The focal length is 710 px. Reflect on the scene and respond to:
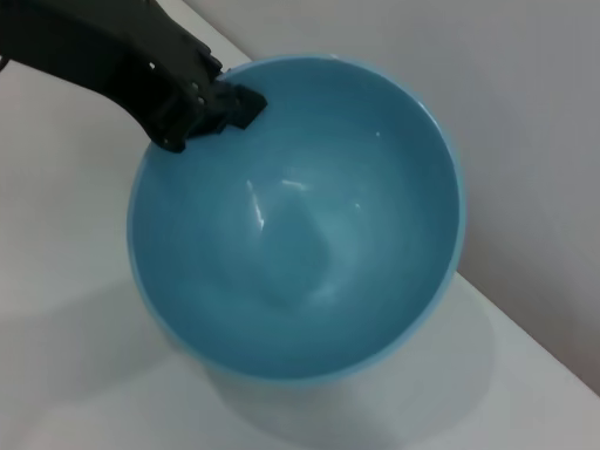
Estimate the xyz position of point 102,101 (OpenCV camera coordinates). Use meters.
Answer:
(-0.145, -0.091, 0.527)

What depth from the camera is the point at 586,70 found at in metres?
0.351

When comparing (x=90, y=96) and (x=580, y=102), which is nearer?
(x=580, y=102)

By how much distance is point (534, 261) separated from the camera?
431 mm

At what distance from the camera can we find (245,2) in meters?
0.569

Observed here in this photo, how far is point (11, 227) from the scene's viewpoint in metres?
0.425

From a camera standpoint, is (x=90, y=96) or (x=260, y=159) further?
(x=90, y=96)

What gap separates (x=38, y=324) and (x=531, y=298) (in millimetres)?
291

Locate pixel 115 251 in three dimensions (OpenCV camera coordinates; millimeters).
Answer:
(-109, 16, 421)

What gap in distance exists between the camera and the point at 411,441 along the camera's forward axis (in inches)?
13.84

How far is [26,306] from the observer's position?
1.263 feet

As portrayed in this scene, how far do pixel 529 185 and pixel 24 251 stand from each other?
11.55 inches

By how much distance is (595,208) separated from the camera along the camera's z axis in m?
0.379

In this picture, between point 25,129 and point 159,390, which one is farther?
point 25,129

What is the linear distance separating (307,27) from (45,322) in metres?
0.278

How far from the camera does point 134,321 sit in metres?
0.386

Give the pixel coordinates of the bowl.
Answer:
(301, 224)
